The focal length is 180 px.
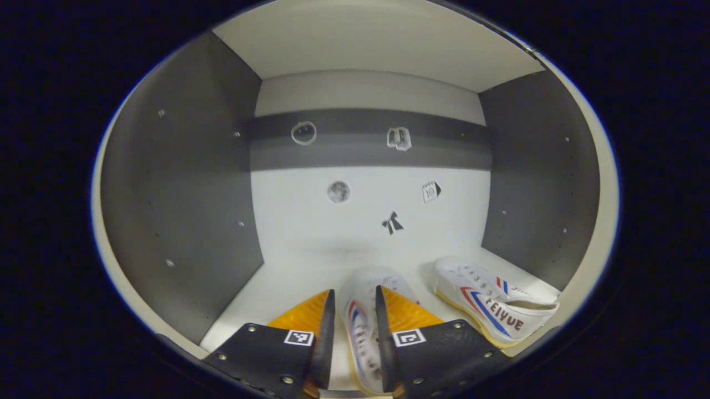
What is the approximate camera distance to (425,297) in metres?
0.231

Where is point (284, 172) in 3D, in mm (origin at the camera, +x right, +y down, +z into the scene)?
(-133, -62, 312)

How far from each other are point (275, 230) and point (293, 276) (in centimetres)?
11.1

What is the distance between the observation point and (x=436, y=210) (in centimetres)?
35.1

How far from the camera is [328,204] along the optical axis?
331 millimetres

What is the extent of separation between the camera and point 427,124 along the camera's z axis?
315 mm

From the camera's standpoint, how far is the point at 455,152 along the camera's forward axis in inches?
12.94

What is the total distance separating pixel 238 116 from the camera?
0.232 meters

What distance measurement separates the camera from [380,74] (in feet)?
0.942

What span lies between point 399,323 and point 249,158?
1.214ft

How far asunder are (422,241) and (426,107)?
0.333m

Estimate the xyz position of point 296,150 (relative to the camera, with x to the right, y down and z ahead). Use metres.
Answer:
(-0.109, -0.107, 0.306)

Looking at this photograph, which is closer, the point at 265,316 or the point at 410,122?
the point at 265,316

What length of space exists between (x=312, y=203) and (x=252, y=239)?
0.500 ft

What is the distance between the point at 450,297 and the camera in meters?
0.184

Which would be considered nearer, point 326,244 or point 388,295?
point 388,295

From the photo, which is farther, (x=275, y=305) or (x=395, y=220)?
(x=395, y=220)

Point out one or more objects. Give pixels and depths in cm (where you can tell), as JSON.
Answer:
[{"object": "white shoe", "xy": [363, 327]}, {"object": "white shelf", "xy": [278, 282], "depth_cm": 27.6}]
